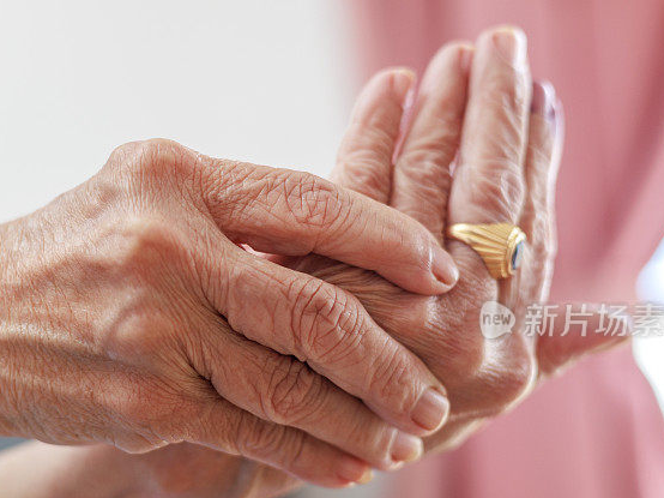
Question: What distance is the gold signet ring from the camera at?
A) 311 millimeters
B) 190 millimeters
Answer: A

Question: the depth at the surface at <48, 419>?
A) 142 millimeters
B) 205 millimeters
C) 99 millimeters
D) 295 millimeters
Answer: D

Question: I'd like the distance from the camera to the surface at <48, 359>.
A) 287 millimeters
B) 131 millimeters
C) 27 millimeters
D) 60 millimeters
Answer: A

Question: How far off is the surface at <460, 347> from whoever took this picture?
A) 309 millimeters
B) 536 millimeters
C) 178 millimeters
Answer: A

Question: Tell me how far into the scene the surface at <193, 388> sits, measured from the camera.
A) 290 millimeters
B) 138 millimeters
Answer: A

